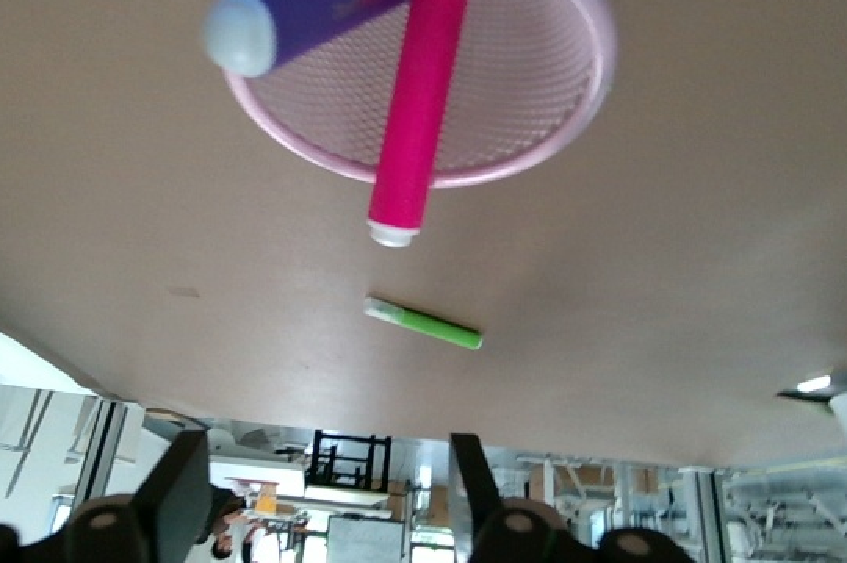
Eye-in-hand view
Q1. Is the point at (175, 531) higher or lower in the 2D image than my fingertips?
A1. lower

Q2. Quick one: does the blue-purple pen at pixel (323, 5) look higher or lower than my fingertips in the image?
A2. higher

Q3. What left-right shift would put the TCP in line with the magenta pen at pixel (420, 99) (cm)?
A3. 2.3 cm to the right

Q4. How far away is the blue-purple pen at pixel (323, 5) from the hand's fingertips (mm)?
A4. roughly 115 mm

